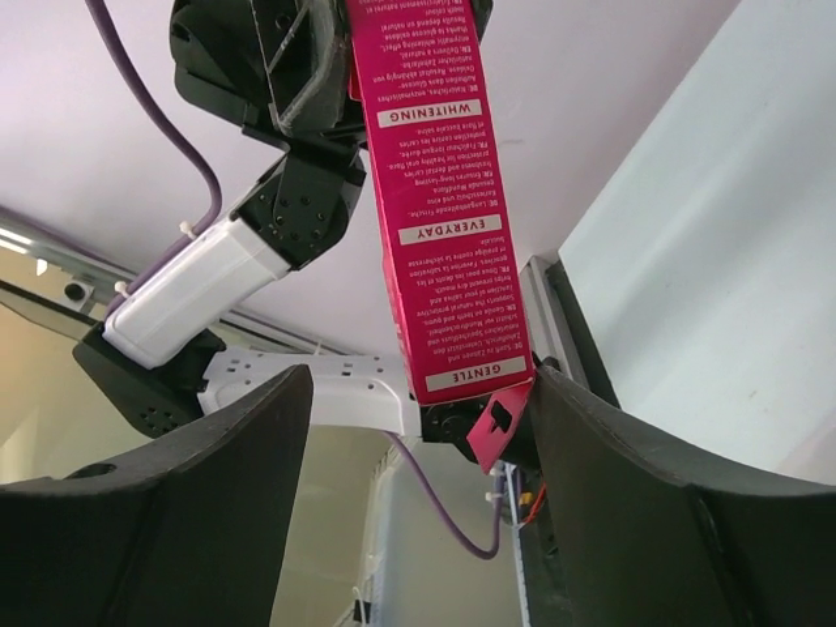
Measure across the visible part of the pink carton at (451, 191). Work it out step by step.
Physical size ≈ 3.2 cm
Edges: (378, 204), (500, 183)
Size in pixels = sqrt((500 - 378)^2 + (204 - 183)^2) = 124 px
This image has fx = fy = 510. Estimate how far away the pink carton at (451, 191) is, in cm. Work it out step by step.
Distance from the camera = focal length * physical size / size in pixels = 510 * 3.2 / 124 = 13.2 cm
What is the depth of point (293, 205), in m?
0.315
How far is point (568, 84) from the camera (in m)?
0.599
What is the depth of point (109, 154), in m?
0.659
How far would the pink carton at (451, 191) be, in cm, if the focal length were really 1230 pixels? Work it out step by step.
Distance from the camera = focal length * physical size / size in pixels = 1230 * 3.2 / 124 = 31.7 cm
